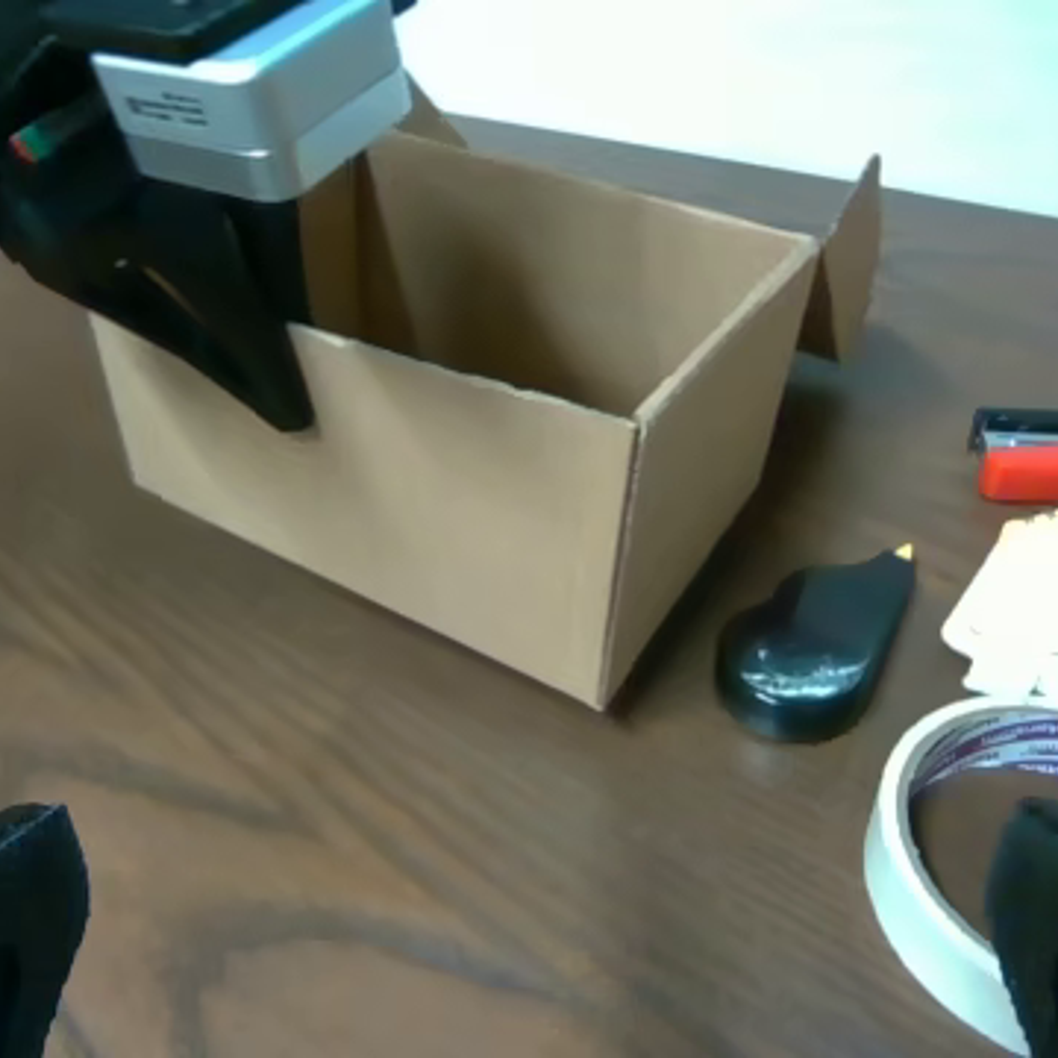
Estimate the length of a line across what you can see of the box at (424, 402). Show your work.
Real span ~ 15.8 cm
Edges: (338, 581), (537, 168)
Apparent span = sqrt((537 - 338)**2 + (581 - 168)**2) = 458 px
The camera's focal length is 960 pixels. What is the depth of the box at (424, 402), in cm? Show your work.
Depth = focal length * real span / apparent span = 960 * 15.8 / 458 = 33.1 cm
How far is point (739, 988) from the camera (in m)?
0.230
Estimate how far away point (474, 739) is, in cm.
29.2
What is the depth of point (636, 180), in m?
0.633
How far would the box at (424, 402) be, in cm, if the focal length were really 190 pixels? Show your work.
Depth = focal length * real span / apparent span = 190 * 15.8 / 458 = 6.6 cm
